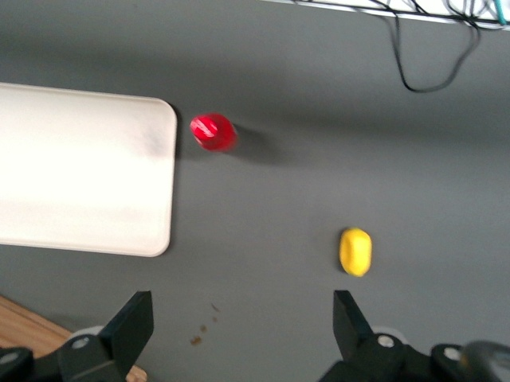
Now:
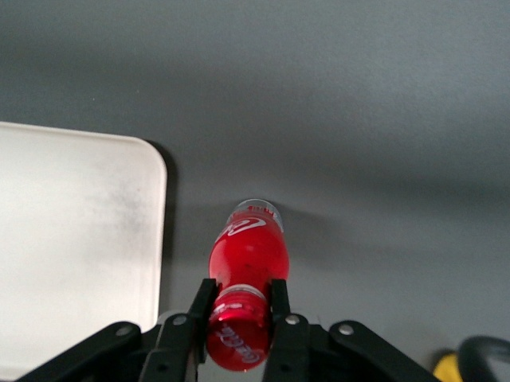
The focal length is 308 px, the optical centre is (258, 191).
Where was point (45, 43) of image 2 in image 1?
[107, 47]
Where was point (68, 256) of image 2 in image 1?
[116, 172]
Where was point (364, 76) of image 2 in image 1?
[287, 63]
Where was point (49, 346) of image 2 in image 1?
[103, 230]
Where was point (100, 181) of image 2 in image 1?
[136, 126]
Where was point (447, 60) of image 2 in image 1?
[333, 54]
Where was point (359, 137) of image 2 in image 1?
[286, 98]
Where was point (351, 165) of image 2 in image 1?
[282, 114]
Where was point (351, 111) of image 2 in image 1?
[281, 83]
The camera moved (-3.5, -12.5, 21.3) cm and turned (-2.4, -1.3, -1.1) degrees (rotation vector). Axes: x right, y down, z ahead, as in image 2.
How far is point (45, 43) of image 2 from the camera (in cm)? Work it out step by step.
Match in image 1: (107, 47)
Lens distortion: small
Corrected for the turn = (107, 47) rotated by (2.4, 1.3, 1.1) degrees = (115, 30)
Parallax in x = 115 - 45 = 70 px
Pixels from centre = 115 - 258 = -143 px
Depth = (focal length * move right - pixels from centre * move ahead) / parallax = (308 * (-3.5) - (-143) * 21.3) / 70 = (-1078 - (-3045.9)) / 70 = 1967.9 / 70 = 28.1 cm
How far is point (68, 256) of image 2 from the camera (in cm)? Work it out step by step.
Match in image 1: (116, 172)
Lens distortion: small
Corrected for the turn = (116, 172) rotated by (2.4, 1.3, 1.1) degrees = (124, 157)
Parallax in y = 157 - 256 = -99 px
Pixels from centre = 157 - 191 = -34 px
Depth = (focal length * move down - pixels from centre * move ahead) / parallax = (308 * (-12.5) - (-34) * 21.3) / (-99) = (-3850 - (-724.2)) / (-99) = -3125.8 / (-99) = 31.6 cm
